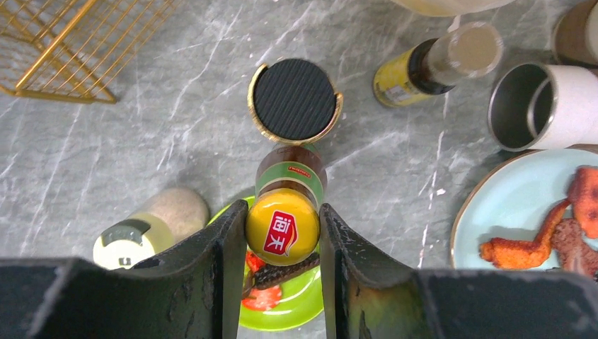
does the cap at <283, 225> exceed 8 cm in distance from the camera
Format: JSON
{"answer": true}
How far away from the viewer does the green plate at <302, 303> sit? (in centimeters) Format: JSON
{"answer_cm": 33.3}
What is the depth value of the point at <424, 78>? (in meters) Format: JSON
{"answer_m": 0.194}
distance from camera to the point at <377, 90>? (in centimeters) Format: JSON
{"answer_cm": 28.3}
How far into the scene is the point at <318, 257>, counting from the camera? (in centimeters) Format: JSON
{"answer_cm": 31.1}
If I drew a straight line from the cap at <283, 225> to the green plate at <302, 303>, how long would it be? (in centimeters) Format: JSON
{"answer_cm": 24.2}
